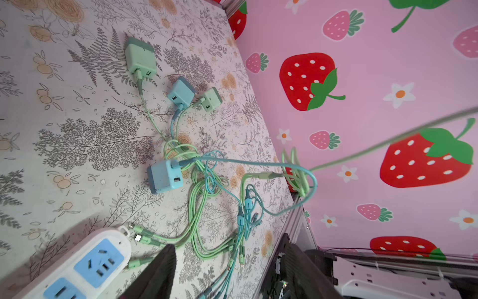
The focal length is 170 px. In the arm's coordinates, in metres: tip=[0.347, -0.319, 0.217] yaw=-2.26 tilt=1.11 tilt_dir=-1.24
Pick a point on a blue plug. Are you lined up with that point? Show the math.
Blue plug: pixel (165, 176)
Going straight down, the gripper lands at: (125, 243)
Offset right in the image ≈ 0.029 m
Offset up in the image ≈ 0.082 m
Image right, in the arm's axes = (cos(yaw), sin(yaw)) = (cos(-2.26), sin(-2.26)) = (-0.636, -0.772)
Image up, in the arm's axes = (-sin(yaw), cos(yaw)) = (0.772, -0.636)
Move = offset right × image right + offset up × image up = 0.029 × (-0.636, -0.772) + 0.082 × (0.772, -0.636) = (0.045, -0.075) m
Goal = tip + move = (0.347, -0.319) + (0.045, -0.075) = (0.392, -0.394) m
Length of the move = √(0.045² + (-0.075)²) = 0.087 m
Lined up (within 0.02 m)? 0.087 ≥ 0.02, so no
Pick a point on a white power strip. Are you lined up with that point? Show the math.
White power strip: pixel (80, 275)
Going straight down, the gripper lands at: (125, 243)
Offset right in the image ≈ -0.035 m
Offset up in the image ≈ -0.026 m
Image right, in the arm's axes = (cos(yaw), sin(yaw)) = (cos(-2.26), sin(-2.26)) = (-0.636, -0.772)
Image up, in the arm's axes = (-sin(yaw), cos(yaw)) = (0.772, -0.636)
Move = offset right × image right + offset up × image up = -0.035 × (-0.636, -0.772) + (-0.026) × (0.772, -0.636) = (0.002, 0.044) m
Goal = tip + move = (0.347, -0.319) + (0.002, 0.044) = (0.349, -0.275) m
Length of the move = √(0.002² + 0.044²) = 0.044 m
Lined up (within 0.02 m)? 0.044 ≥ 0.02, so no
